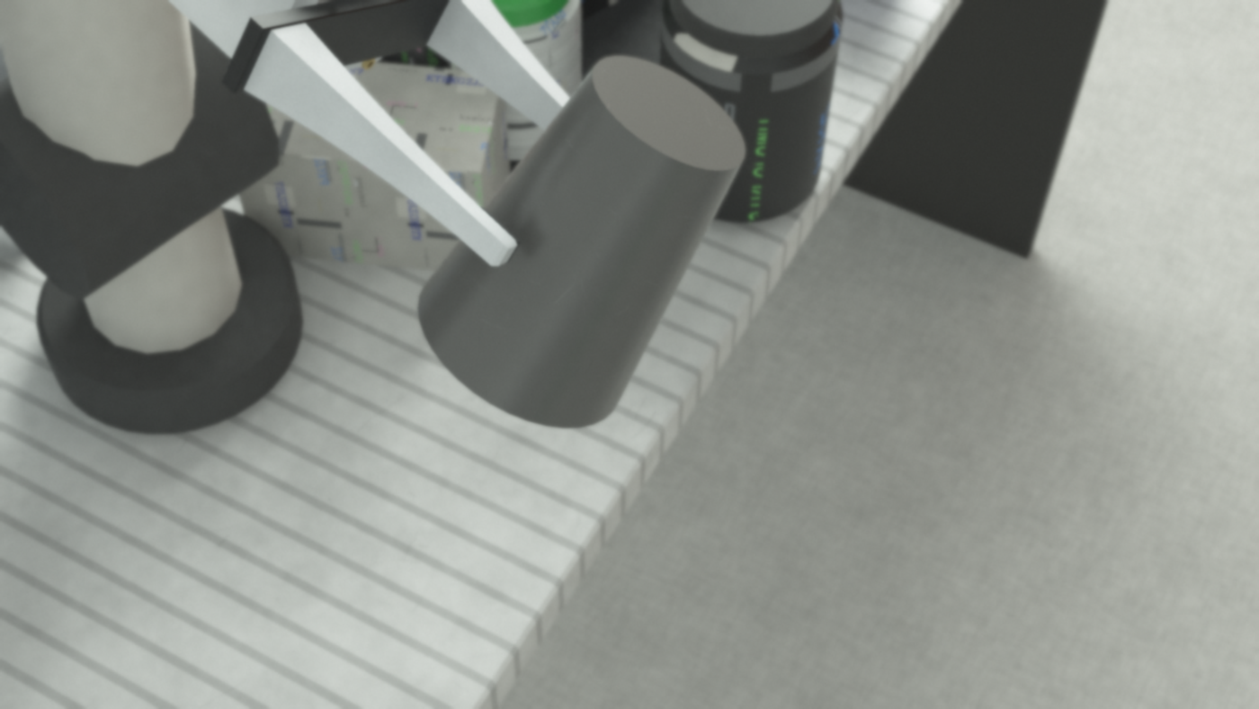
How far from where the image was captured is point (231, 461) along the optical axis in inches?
32.69

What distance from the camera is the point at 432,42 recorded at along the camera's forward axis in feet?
1.830

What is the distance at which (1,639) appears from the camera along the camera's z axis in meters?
0.772

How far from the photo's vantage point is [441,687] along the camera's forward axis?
0.761 metres

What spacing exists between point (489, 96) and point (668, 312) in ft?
0.465

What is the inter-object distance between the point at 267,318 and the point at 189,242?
7.0 cm

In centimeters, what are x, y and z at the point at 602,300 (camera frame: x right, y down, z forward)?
(-0.7, -1.5, 48.3)

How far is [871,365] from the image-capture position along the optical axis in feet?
5.994

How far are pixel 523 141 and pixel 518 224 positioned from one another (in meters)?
0.453

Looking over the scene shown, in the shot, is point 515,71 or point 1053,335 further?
point 1053,335

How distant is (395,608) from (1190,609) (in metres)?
1.091

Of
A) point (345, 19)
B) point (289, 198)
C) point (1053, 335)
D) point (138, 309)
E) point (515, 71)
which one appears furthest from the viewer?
point (1053, 335)

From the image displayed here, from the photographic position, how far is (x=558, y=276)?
1.575ft

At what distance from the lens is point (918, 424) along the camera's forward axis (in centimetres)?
178.3

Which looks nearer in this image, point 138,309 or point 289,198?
point 138,309

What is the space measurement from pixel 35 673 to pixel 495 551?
0.686 feet

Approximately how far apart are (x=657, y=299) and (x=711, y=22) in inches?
14.08

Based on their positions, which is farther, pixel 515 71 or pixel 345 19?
pixel 515 71

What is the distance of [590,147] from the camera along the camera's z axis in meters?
0.467

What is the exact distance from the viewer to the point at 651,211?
46.9cm

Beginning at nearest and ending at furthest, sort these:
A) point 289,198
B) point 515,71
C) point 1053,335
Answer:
point 515,71
point 289,198
point 1053,335

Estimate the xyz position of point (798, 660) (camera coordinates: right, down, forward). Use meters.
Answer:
(0.157, 0.286, 1.619)

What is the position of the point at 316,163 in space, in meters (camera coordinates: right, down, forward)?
(-0.153, -0.093, 0.846)
